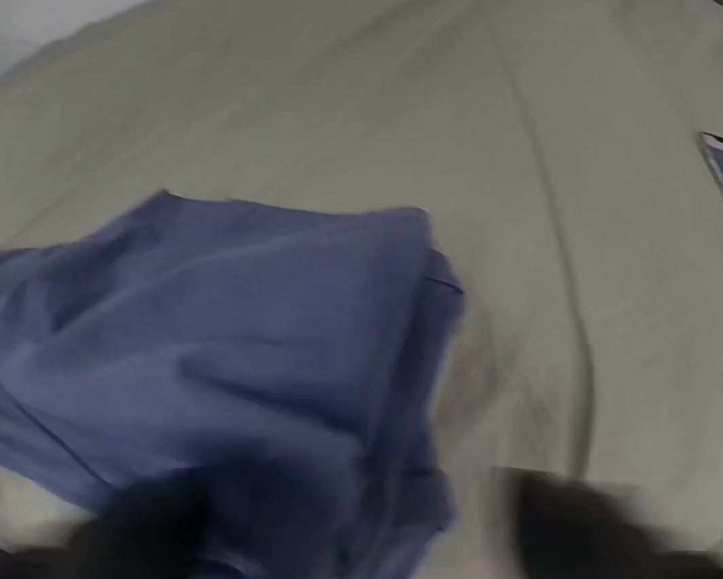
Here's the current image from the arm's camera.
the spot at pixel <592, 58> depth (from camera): 25 centimeters
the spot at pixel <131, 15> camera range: 40 centimeters
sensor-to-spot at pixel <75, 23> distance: 45 centimeters
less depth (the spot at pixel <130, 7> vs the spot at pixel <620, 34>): the spot at pixel <620, 34>
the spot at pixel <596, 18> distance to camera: 29 centimeters
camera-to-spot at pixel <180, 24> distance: 35 centimeters
